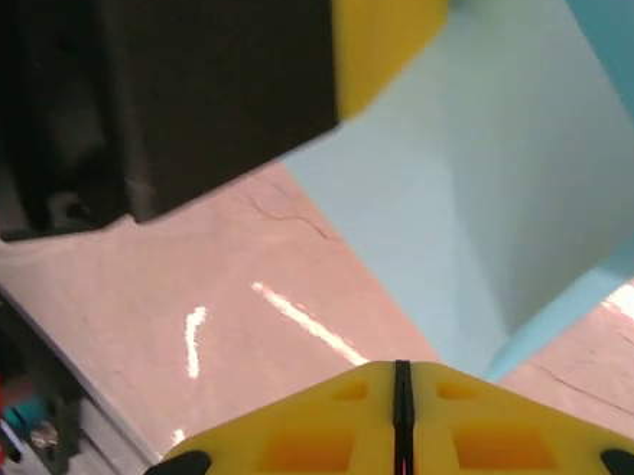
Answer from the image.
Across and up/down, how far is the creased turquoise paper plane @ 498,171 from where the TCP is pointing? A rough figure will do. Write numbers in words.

Right: two centimetres, up: two centimetres

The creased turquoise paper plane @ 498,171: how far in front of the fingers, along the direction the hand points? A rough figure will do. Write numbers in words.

Five centimetres

